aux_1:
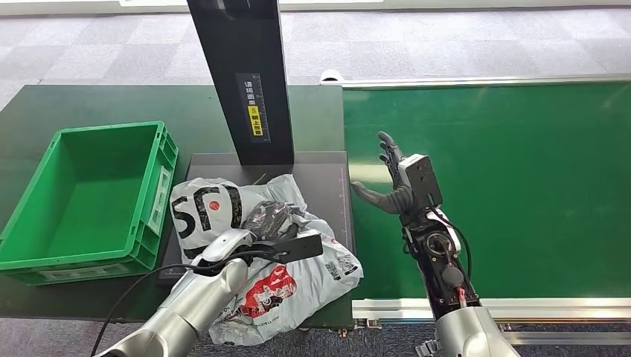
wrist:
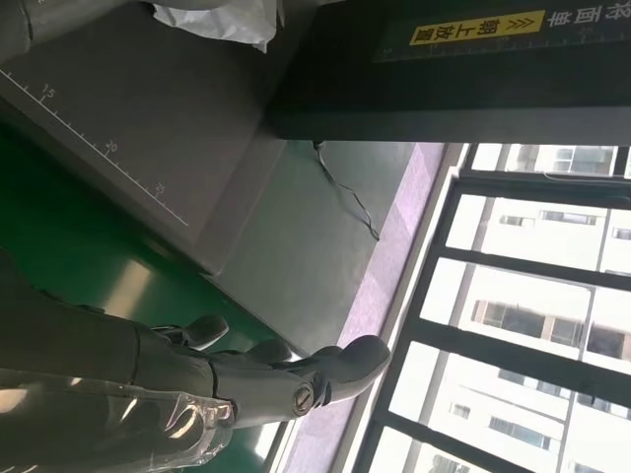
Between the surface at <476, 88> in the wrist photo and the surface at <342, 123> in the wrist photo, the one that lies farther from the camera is the surface at <342, 123> in the wrist photo.
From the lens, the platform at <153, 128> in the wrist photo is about 29.0 centimeters away.
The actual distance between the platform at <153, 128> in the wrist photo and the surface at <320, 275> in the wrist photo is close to 34.4 centimeters.
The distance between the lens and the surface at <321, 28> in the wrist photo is 40.8 centimeters.
